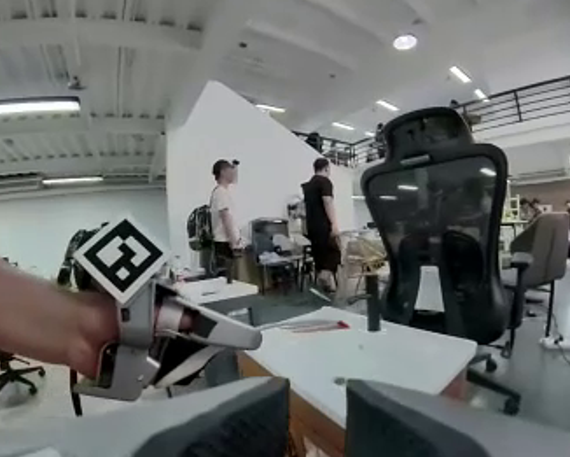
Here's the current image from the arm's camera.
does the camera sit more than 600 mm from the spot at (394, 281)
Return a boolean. true
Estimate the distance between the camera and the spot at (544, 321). Around 1354 mm.
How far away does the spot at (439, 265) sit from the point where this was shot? About 776 mm from the camera.
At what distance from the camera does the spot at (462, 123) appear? Close to 712 mm.
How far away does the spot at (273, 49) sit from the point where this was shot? Approximately 5510 mm.
